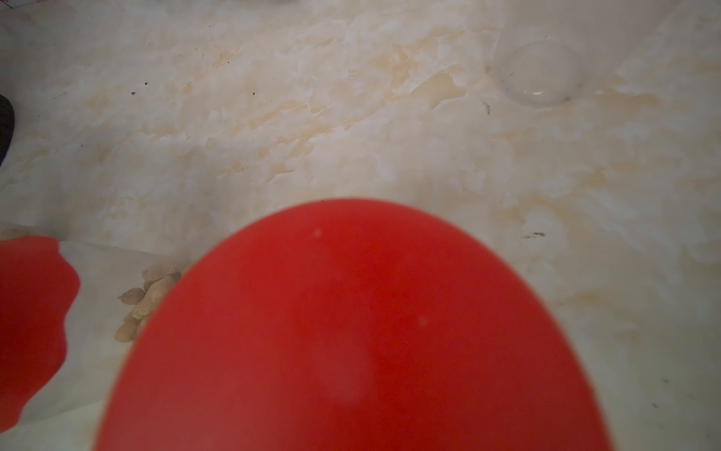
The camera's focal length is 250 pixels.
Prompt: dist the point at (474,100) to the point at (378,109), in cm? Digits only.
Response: 7.5

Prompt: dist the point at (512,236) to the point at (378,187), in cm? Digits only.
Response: 9.6

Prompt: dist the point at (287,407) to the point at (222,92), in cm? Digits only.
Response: 27.6

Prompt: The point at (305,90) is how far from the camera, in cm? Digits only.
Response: 23.5

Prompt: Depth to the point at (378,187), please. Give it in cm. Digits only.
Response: 19.5

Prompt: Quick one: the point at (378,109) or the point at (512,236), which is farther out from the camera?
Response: point at (378,109)

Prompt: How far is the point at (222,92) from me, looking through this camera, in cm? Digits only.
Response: 25.7

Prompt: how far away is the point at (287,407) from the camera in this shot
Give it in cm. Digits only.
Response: 6.9

